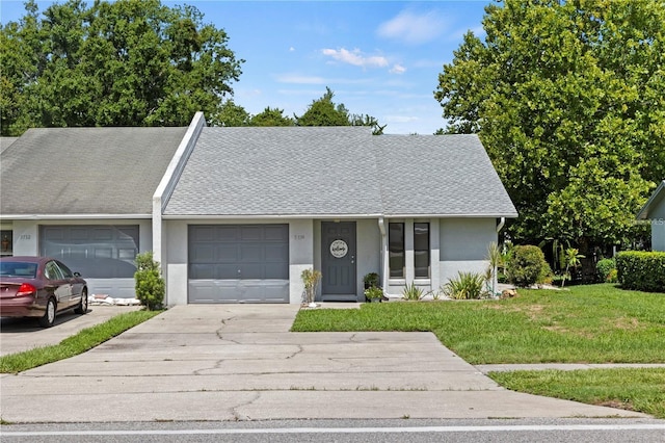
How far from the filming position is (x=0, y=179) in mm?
22609

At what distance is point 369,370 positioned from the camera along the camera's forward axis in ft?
35.7

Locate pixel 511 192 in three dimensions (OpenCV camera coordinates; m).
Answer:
(8.01, -1.28, 31.48)

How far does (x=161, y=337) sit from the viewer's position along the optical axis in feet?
48.3

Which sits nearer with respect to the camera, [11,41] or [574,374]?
[574,374]

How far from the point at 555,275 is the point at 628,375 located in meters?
25.3

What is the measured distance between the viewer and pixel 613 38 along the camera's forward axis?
29.8m

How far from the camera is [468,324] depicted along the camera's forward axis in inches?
605

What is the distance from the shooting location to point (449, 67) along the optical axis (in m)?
38.4

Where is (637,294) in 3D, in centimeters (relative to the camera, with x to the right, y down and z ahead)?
(914, 220, 2111)

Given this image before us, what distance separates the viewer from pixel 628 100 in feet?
93.6

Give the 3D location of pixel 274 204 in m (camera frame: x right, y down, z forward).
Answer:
(-1.72, -0.51, 21.05)

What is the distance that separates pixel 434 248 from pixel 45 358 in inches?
490

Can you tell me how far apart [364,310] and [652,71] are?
19.2m

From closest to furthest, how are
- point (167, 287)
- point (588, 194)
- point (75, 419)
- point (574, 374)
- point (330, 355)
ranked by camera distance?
point (75, 419) < point (574, 374) < point (330, 355) < point (167, 287) < point (588, 194)

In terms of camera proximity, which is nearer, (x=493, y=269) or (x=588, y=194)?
(x=493, y=269)

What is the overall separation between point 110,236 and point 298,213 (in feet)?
18.8

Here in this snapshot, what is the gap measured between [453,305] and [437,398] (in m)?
10.4

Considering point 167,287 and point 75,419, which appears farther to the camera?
point 167,287

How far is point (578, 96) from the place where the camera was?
28328 millimetres

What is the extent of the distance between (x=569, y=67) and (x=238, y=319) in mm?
19531

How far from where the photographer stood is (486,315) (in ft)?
54.9

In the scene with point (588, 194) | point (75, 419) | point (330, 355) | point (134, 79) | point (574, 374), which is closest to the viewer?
point (75, 419)
